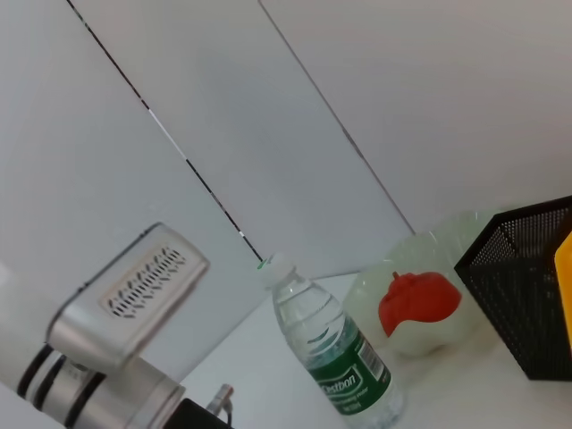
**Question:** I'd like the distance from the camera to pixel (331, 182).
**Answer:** approx. 0.768 meters

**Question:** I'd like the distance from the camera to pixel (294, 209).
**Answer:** approx. 0.872 meters

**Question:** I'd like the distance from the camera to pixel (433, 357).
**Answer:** approx. 0.525 meters

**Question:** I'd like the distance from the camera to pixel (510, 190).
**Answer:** approx. 0.572 meters

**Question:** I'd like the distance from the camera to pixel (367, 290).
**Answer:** approx. 0.642 meters

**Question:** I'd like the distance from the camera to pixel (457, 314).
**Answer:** approx. 0.470 meters

